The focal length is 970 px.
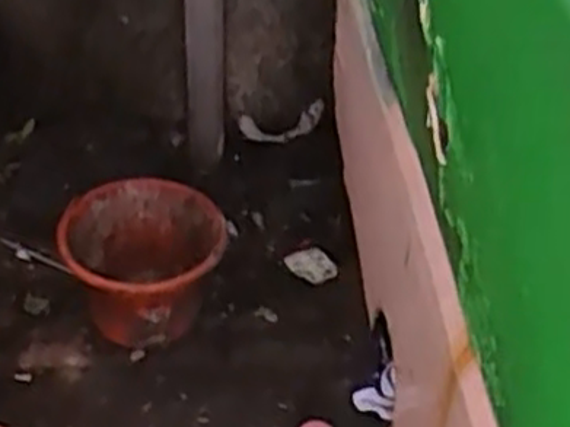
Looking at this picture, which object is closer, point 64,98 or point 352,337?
point 352,337

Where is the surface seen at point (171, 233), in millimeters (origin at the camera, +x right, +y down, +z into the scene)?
(-196, 35, 1675)

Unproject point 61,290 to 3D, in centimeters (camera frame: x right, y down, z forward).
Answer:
(-38.2, 13.2, 167.0)

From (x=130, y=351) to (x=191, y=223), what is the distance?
237 mm

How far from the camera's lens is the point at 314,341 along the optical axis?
164.4 cm

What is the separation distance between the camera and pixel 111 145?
190.0 centimetres

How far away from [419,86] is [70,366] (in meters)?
0.987

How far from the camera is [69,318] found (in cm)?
163.9

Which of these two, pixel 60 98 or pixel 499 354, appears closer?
pixel 499 354

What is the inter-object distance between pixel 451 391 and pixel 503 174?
21.0cm

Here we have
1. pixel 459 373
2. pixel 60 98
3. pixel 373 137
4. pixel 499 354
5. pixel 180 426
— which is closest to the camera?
pixel 499 354

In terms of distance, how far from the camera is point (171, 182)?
5.364 feet

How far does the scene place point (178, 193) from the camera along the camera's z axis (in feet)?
5.407

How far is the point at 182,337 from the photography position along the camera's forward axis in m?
1.648

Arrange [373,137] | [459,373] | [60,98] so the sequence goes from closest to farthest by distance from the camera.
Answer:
1. [459,373]
2. [373,137]
3. [60,98]

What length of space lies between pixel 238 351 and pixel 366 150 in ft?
1.940

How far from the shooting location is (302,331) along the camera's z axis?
1.652 meters

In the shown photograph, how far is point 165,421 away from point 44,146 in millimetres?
626

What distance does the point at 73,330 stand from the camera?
1.626m

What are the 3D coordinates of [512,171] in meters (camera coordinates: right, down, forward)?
(0.150, -0.028, 0.641)

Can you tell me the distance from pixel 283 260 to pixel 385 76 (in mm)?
886

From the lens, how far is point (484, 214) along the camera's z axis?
683 millimetres

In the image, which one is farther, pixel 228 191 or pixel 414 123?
pixel 228 191
